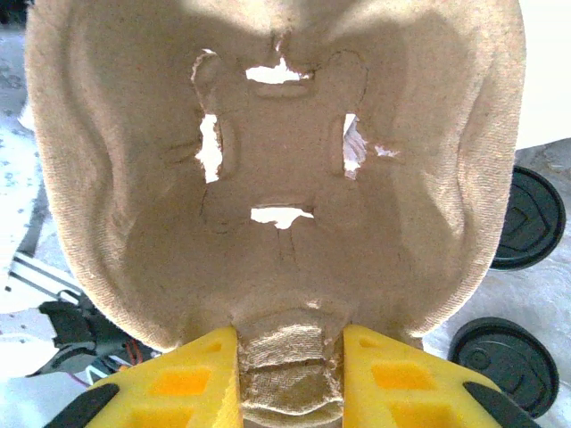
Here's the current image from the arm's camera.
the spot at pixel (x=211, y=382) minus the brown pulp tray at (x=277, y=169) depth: -42 millimeters.
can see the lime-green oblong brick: No.
